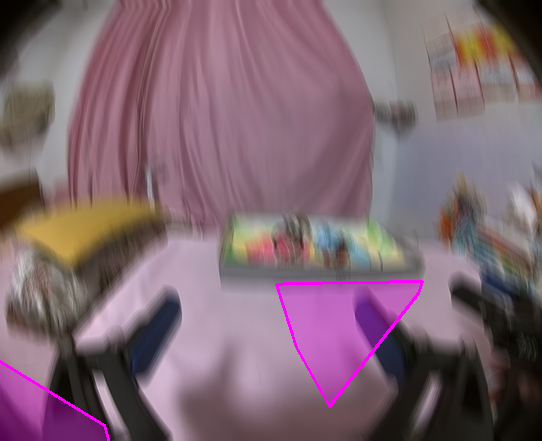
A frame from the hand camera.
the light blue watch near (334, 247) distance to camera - 358 millimetres.
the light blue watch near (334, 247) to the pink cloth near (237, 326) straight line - 229 millimetres.
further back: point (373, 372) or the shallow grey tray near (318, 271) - The shallow grey tray near (318, 271).
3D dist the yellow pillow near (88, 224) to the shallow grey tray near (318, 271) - 604 millimetres.
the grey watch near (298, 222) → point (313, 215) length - 1002 millimetres.
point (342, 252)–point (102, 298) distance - 595 millimetres.
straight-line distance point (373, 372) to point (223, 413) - 131 millimetres.
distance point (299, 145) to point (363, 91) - 641 millimetres.
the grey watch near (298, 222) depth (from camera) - 415 millimetres.
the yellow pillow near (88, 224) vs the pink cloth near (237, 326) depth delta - 230 millimetres.
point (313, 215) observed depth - 1381 millimetres.
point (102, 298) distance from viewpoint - 410 millimetres.
